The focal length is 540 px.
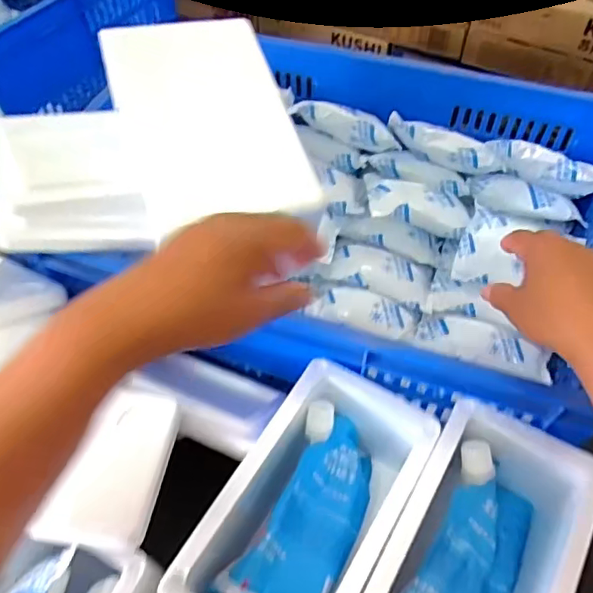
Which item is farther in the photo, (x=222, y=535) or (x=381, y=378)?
(x=381, y=378)

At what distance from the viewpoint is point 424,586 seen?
40.8 centimetres

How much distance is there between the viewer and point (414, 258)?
25.68 inches

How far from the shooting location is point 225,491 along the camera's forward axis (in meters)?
0.42

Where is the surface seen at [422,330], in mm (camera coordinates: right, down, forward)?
(143, 39, 611)

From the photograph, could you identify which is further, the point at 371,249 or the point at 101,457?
the point at 371,249

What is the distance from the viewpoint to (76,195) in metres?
0.47

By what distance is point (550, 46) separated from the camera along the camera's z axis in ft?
2.57

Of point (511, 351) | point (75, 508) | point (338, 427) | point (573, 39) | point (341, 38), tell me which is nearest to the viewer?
point (75, 508)

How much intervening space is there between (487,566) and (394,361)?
182 millimetres

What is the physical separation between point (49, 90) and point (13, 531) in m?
0.76

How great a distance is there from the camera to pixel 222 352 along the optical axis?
23.26 inches

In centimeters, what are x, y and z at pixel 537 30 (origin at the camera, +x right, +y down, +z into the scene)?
(34.7, -38.3, 77.7)

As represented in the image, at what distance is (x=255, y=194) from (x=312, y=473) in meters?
0.26

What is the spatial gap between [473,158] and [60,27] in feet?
2.06

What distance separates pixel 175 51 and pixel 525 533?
572mm

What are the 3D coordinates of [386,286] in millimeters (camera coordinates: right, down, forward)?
(105, -12, 631)

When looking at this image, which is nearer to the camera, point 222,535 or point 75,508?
point 75,508

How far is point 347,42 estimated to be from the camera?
37.48 inches

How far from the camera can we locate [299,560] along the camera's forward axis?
45.1 cm

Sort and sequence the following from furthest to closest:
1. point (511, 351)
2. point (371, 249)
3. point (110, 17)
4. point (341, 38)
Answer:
point (341, 38), point (110, 17), point (371, 249), point (511, 351)

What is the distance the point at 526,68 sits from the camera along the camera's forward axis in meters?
0.82

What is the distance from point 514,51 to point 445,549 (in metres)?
0.72
